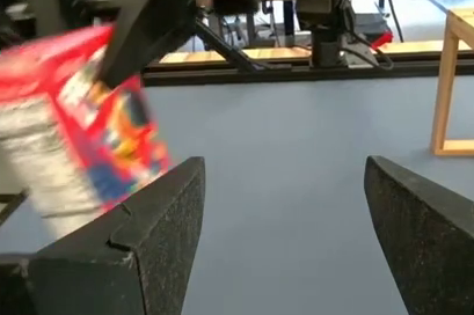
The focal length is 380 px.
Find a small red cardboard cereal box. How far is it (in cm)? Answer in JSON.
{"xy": [73, 127], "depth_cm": 18.1}
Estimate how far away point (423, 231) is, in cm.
7.5
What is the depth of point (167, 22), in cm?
23.4
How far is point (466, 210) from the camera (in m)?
0.07
